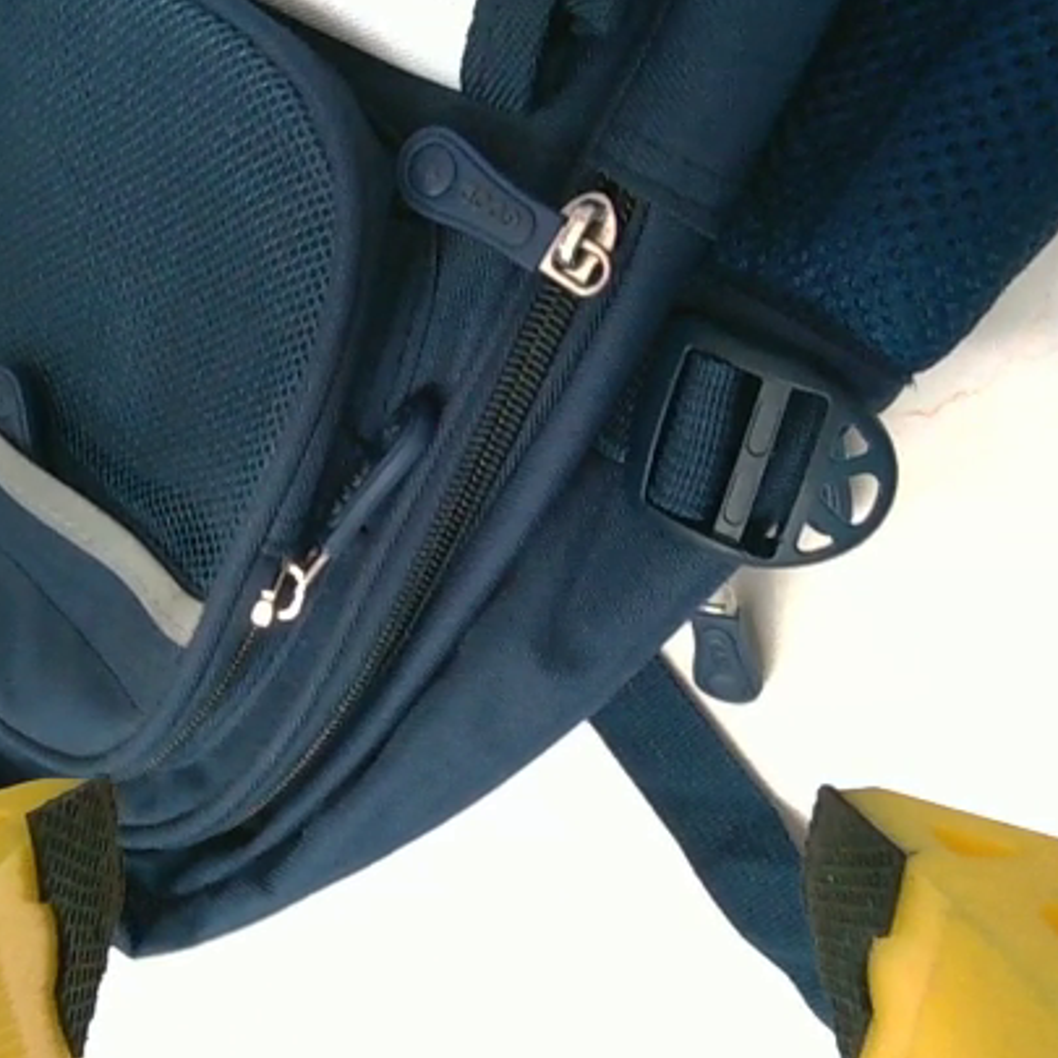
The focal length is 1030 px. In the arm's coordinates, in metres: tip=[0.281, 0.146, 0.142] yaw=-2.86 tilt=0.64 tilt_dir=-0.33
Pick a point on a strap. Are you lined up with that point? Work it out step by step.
Strap: pixel (717, 818)
Going straight down, the gripper lands at: (798, 577)
Offset right in the image ≈ -0.013 m
Offset up in the image ≈ -0.052 m
Image right, in the arm's axes = (cos(yaw), sin(yaw)) = (cos(-2.86), sin(-2.86)) = (-0.961, -0.278)
Image up, in the arm's axes = (-sin(yaw), cos(yaw)) = (0.278, -0.961)
Move = offset right × image right + offset up × image up = -0.013 × (-0.961, -0.278) + (-0.052) × (0.278, -0.961) = (-0.002, 0.054) m
Goal = tip + move = (0.281, 0.146) + (-0.002, 0.054) = (0.279, 0.200) m
Distance to move = √((-0.002)² + 0.054²) = 0.054 m
Lined up (within 0.02 m)? 0.054 ≥ 0.02, so no
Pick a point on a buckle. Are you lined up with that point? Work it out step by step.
Buckle: pixel (769, 466)
Going straight down, the gripper lands at: (798, 577)
Offset right in the image ≈ 0.008 m (as if seen from straight overhead; perspective puts the point's pixel left of the landing spot)
Offset up in the image ≈ 0.027 m
Image right, in the arm's axes = (cos(yaw), sin(yaw)) = (cos(-2.86), sin(-2.86)) = (-0.961, -0.278)
Image up, in the arm's axes = (-sin(yaw), cos(yaw)) = (0.278, -0.961)
Move = offset right × image right + offset up × image up = 0.008 × (-0.961, -0.278) + 0.027 × (0.278, -0.961) = (0.000, -0.028) m
Goal = tip + move = (0.281, 0.146) + (0.000, -0.028) = (0.281, 0.118) m
Distance to move = √(0.000² + (-0.028)²) = 0.028 m
Lined up (within 0.02 m)? 0.028 ≥ 0.02, so no
